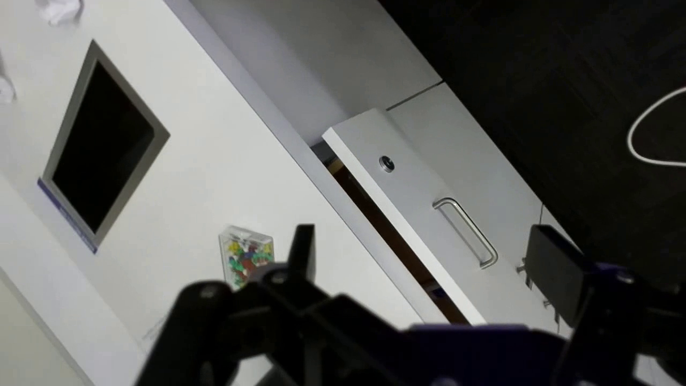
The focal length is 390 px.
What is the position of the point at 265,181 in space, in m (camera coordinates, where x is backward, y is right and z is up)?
(-0.477, -0.098, 0.015)

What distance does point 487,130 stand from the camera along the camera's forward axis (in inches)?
47.54

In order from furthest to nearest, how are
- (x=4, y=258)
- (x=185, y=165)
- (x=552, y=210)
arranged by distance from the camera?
(x=552, y=210), (x=4, y=258), (x=185, y=165)

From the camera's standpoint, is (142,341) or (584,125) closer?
(142,341)

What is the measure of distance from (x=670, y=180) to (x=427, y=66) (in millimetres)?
712

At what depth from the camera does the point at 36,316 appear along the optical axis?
0.733 meters

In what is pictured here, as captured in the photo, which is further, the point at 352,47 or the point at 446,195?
the point at 352,47

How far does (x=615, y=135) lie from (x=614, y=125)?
0.028 m

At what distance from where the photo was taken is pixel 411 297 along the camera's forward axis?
17.68 inches

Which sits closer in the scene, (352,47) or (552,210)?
(352,47)

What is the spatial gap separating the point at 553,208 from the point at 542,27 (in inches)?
20.72

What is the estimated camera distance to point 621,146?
1060 millimetres

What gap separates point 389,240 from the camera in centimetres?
50.1

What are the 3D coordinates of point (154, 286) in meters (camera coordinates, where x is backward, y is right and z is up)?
(-0.689, -0.335, -0.161)

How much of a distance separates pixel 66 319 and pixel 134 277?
18.8 centimetres

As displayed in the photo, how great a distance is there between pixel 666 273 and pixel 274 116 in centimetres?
124.3

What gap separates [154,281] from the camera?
2.239 feet

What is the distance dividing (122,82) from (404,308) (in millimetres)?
465

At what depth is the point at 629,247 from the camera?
1146 mm

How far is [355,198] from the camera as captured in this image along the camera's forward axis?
1.649 ft

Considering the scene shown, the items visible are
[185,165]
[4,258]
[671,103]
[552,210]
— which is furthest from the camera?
[552,210]

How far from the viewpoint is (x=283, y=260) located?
0.516 meters

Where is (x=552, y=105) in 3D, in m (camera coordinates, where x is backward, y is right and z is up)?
(-1.101, 0.578, 0.248)
